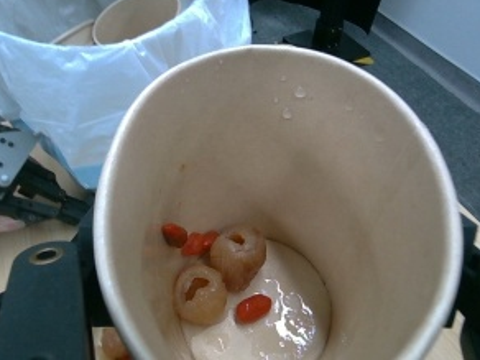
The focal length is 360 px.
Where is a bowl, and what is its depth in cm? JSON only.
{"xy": [270, 142], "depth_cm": 13.4}
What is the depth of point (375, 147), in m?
0.095
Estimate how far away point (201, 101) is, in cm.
10.5
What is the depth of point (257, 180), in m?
0.156
